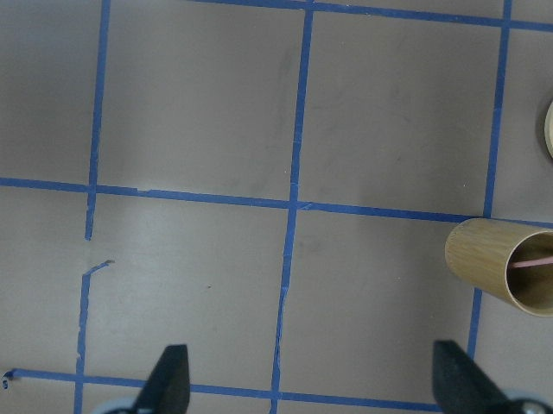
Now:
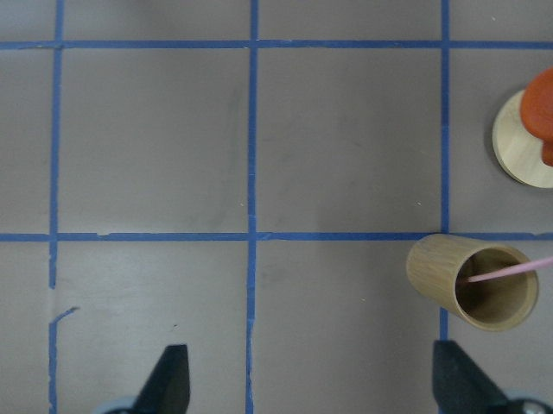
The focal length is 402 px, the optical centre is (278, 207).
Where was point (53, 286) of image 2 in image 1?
[89, 238]
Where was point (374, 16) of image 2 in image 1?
out of view
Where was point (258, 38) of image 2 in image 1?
[315, 1]
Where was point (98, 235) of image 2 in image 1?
[138, 190]
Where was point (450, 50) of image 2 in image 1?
[510, 30]
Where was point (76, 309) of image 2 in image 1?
[111, 262]
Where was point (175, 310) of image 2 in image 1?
[210, 271]
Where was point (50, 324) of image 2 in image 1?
[84, 275]
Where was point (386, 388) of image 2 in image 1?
[413, 365]
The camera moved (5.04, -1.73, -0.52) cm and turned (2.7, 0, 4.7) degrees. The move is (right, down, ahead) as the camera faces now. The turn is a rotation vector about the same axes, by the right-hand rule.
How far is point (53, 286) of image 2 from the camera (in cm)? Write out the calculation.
Match in image 1: (89, 238)
Lens distortion: small
With the camera's turn undone = (89, 238) rotated by (-2.7, 0, -4.7) degrees = (92, 273)
Shift in x = 92 - 53 = 39 px
Pixels from centre = 92 - 278 = -186 px
Depth = (focal length * move right - pixels from centre * move ahead) / shift = (402 * 5.04 - (-186) * (-0.52)) / 39 = (2026.08 - 96.72) / 39 = 1929.36 / 39 = 49.5 cm
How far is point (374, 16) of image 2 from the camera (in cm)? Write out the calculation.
Match in image 1: out of view, so can't triangulate
Estimated depth ~ 49.7 cm
